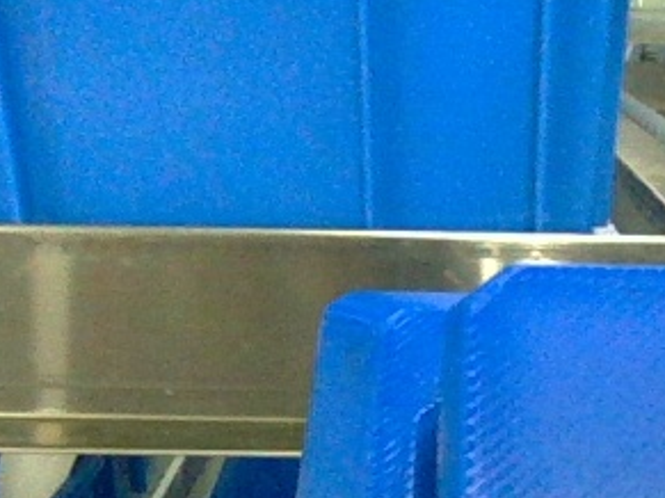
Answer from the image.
The surface at x=375, y=218 is at a depth of 360 millimetres.
Measured from the camera, the surface at x=433, y=124 is 346 millimetres away.
From where the picture was taken, the surface at x=163, y=26 is about 346 millimetres away.
The estimated depth of the surface at x=586, y=94 from the camera is 336 millimetres.
The distance from the camera to the surface at x=142, y=407 comes out to 373 millimetres.
The surface at x=369, y=10 sits 332 millimetres from the camera.
